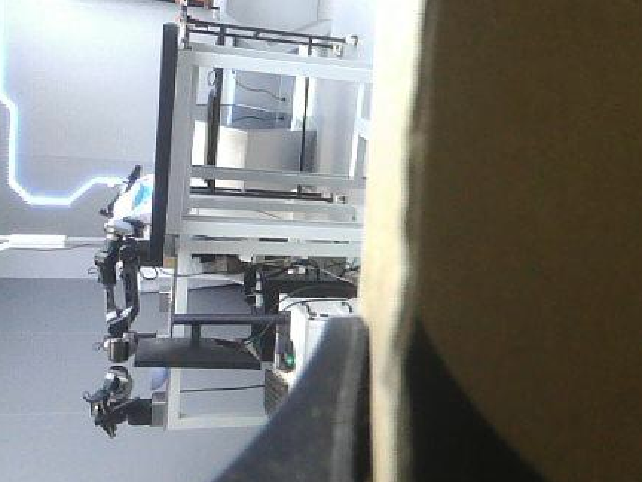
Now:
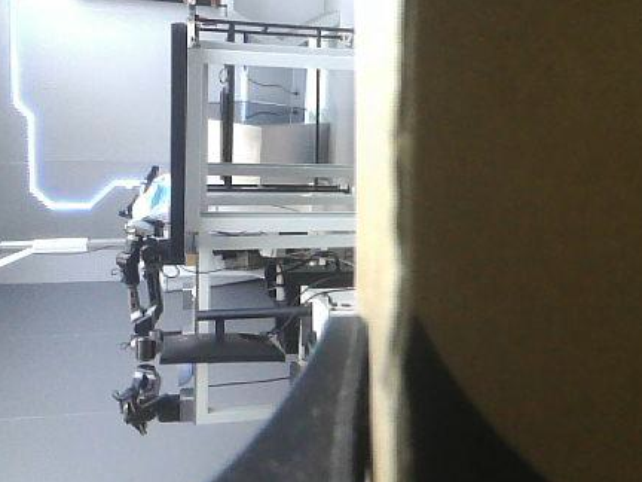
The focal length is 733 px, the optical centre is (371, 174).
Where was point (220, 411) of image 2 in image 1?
[192, 417]
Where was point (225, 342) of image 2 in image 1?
[200, 347]
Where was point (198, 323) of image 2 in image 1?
[173, 327]
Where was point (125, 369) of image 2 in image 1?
[97, 370]
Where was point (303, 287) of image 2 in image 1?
[282, 295]
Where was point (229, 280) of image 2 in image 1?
[207, 284]
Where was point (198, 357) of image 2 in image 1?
[172, 361]
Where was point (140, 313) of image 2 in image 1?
[115, 313]
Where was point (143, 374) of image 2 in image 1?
[115, 375]
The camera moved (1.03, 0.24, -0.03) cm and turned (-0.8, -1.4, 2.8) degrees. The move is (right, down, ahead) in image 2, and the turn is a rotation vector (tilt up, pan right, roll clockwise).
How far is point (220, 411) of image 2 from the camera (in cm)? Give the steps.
Match in image 1: (192, 417)
Lens distortion: small
Without the rotation = (192, 417) rotated by (0.8, 1.4, -2.8) degrees = (223, 412)
Disparity in x = 223 − 220 = 3 px, too small to triangulate
Depth ≈ 348.0 cm
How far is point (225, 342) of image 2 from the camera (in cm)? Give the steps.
Match in image 1: (200, 347)
Lens distortion: small
Without the rotation = (200, 347) rotated by (0.8, 1.4, -2.8) degrees = (228, 343)
Disparity in x = 228 − 225 = 3 px, too small to triangulate
Depth ≈ 323.7 cm
